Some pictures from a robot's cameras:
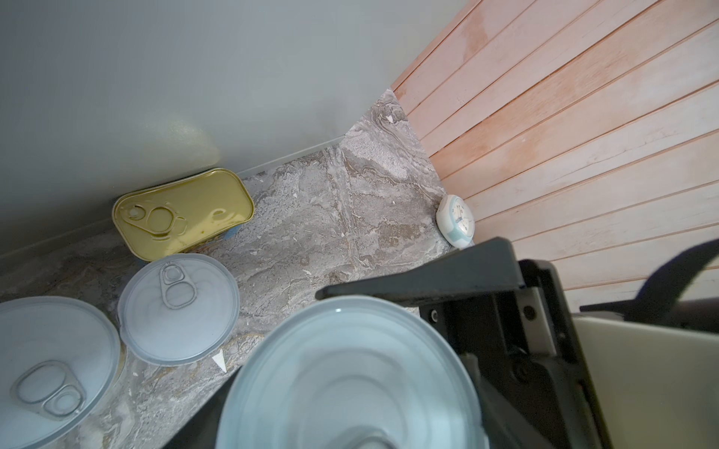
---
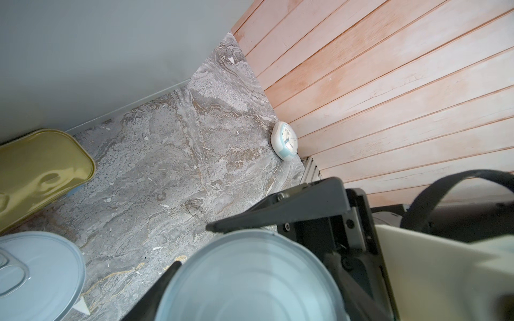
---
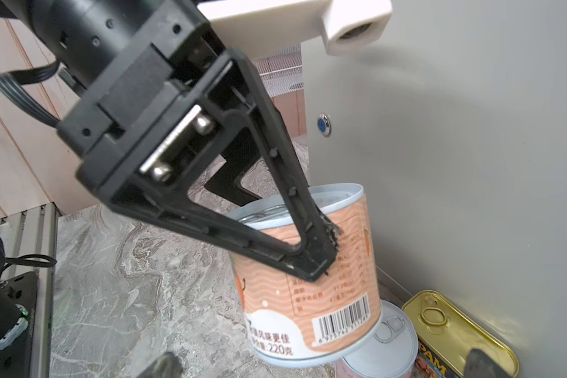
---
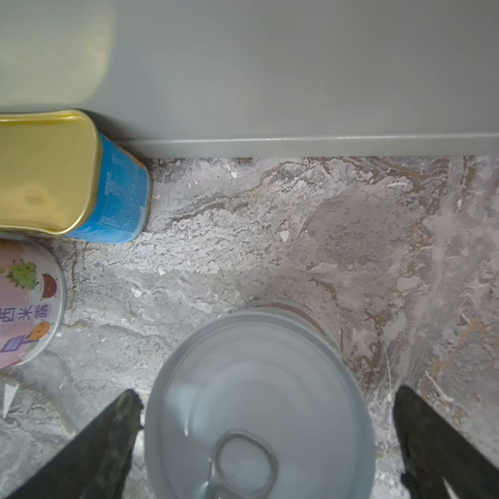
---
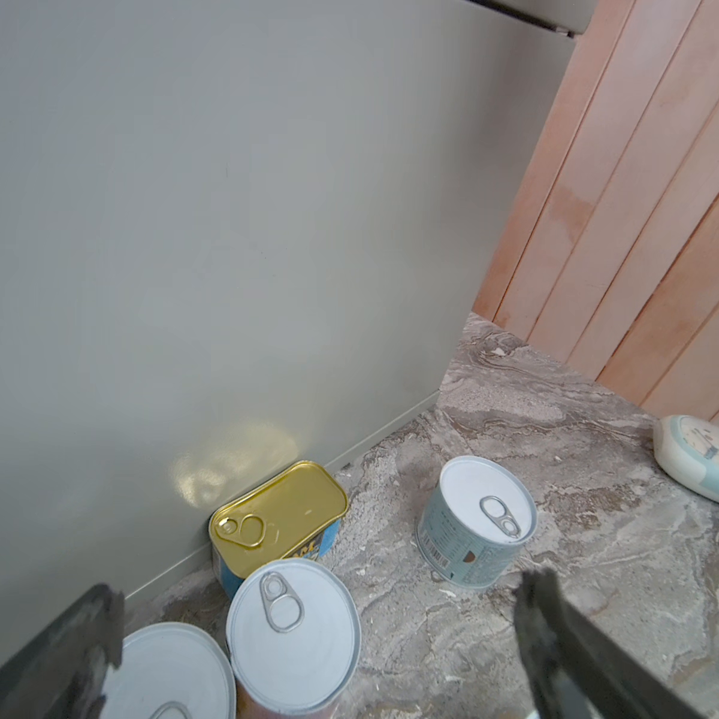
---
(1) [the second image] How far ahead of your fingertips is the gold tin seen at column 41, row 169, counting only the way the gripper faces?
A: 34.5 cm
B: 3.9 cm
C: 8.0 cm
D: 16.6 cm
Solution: C
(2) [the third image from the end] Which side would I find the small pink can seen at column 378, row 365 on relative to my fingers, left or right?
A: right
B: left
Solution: A
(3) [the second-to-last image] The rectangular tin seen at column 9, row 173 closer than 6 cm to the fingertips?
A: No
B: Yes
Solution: A
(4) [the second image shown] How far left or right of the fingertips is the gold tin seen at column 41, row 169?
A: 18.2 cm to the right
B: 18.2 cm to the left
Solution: B
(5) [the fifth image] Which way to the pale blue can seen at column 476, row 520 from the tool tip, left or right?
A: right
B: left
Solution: A
